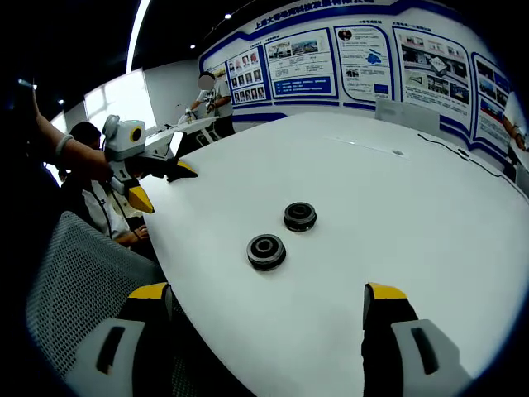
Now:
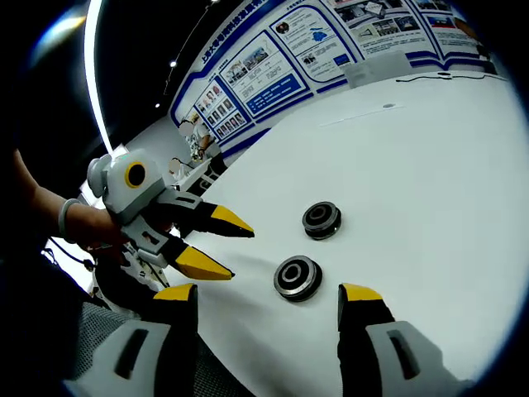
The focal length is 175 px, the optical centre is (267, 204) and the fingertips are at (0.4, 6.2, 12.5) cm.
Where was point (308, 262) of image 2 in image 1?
[279, 243]
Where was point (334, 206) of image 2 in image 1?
[313, 210]
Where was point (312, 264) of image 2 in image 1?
[281, 245]
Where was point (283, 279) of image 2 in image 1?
[255, 247]
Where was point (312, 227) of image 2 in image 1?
[291, 219]
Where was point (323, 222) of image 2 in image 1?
[301, 219]
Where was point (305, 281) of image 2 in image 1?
[272, 256]
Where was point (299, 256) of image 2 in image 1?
[273, 236]
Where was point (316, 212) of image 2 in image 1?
[298, 209]
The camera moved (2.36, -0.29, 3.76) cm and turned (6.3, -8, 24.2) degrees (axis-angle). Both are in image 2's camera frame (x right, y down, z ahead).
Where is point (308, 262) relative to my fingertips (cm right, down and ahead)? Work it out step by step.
In image 1: (279, 243)
Lens distortion: too large to triangulate
Depth ~ 14.5 cm
Right of the camera ~ 3.6 cm
Down from the camera ~ 5.1 cm
From the fingertips = (right, down, depth) - fingertips = (3.6, 5.1, 14.5) - (0.4, 6.2, 12.5) = (3.2, -1.1, 2.0) cm
Is that point where the fingertips would close? no
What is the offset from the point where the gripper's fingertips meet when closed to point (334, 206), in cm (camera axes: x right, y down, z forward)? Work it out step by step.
In image 1: (313, 210)
Lens distortion: small
Corrected for the turn = (313, 210) rotated by (-6.3, 8, -24.2) degrees = (342, 204)
Parallax in x = 342 - 334 = 8 px, too small to triangulate
Depth ~ 18.1 cm
Right of the camera ~ 7.2 cm
Down from the camera ~ 0.2 cm
From the fingertips = (right, down, depth) - fingertips = (7.2, 0.2, 18.1) - (0.4, 6.2, 12.5) = (6.8, -6.0, 5.6) cm
Is that point where the fingertips would close? no
